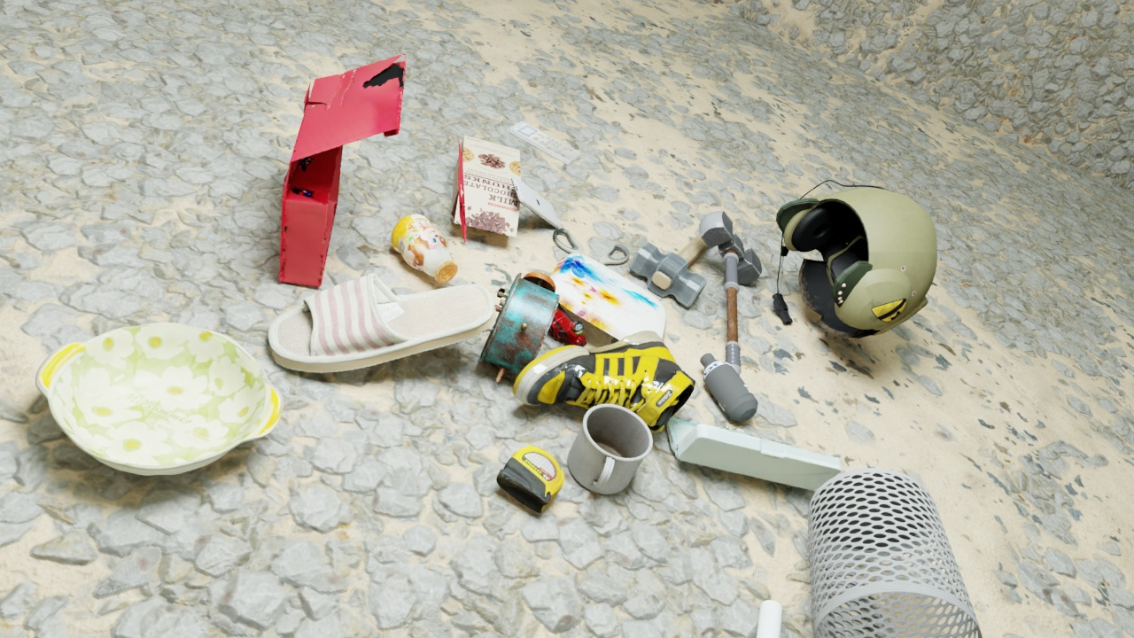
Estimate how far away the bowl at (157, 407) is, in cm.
79.5
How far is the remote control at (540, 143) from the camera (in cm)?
154.5
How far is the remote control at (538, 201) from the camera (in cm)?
127.7
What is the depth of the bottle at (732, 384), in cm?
112.6
